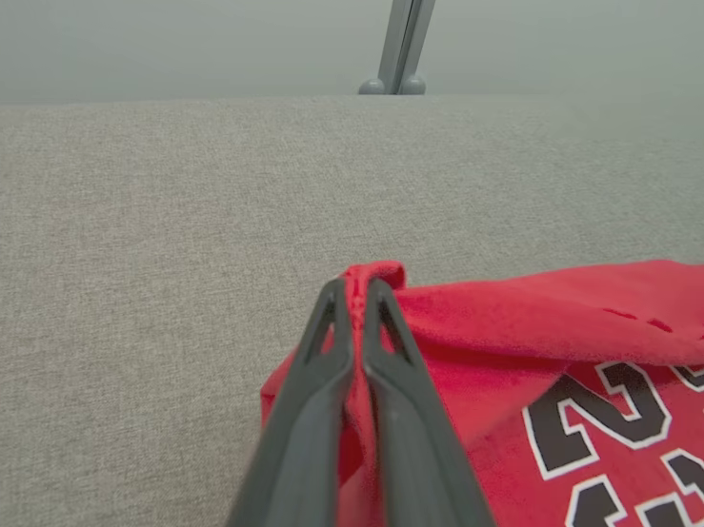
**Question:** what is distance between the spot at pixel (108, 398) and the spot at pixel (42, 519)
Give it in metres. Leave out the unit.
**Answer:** 0.045

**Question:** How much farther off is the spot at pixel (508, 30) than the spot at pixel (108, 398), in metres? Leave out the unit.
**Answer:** 0.520

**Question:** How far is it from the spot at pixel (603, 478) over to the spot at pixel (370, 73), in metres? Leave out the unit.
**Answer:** 0.636

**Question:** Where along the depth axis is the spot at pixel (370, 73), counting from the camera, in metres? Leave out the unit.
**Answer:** 0.696

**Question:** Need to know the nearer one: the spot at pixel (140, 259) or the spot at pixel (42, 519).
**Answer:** spot at pixel (42, 519)

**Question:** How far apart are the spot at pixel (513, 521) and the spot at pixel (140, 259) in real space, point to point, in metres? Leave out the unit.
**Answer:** 0.204

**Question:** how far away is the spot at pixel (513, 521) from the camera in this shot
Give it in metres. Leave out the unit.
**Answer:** 0.172

